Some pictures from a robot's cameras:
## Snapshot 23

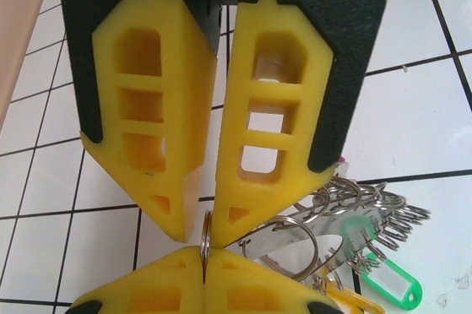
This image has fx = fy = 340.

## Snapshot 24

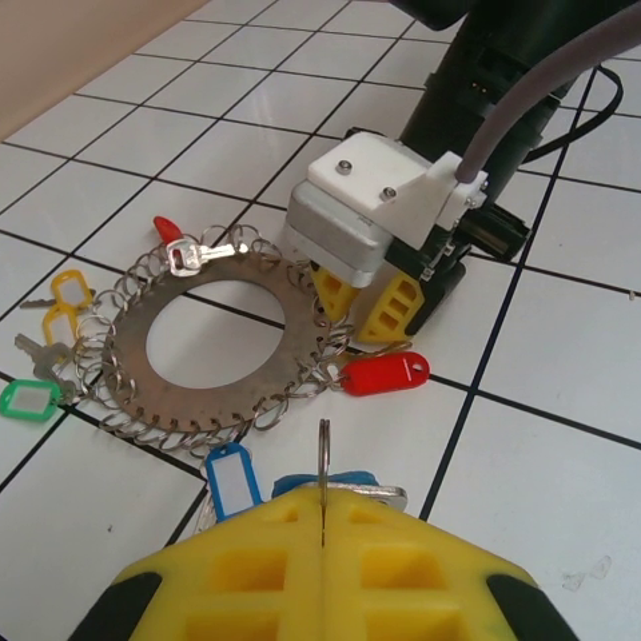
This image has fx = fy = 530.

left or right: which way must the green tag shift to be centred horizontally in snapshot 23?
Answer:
left
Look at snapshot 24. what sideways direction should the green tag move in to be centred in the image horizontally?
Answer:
right
